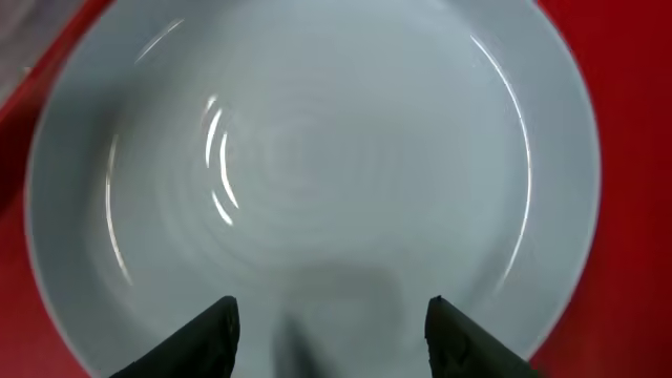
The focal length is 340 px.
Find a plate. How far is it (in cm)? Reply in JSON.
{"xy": [320, 159], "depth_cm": 13.5}
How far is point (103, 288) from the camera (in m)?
0.116
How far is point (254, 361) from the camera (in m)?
0.115
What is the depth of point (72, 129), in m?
0.129
